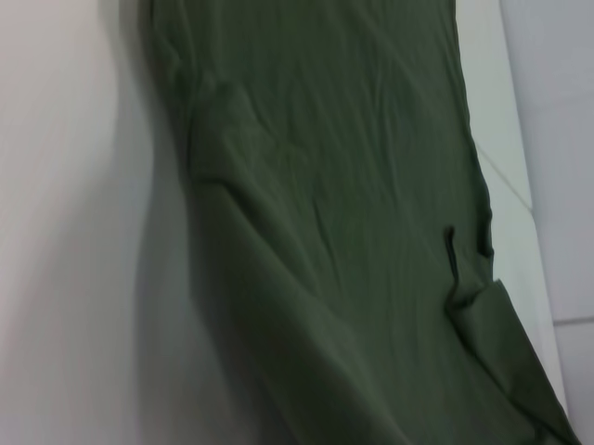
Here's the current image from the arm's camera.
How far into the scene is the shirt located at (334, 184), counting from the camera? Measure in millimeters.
It's about 356 mm away.
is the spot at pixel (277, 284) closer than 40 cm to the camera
yes
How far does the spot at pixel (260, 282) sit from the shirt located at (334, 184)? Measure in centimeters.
About 12.3 cm, straight-line.
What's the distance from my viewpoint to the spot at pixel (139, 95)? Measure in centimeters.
Maybe 23.6 cm.
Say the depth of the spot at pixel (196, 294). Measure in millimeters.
That's 240 mm.
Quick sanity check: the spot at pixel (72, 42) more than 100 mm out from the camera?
yes
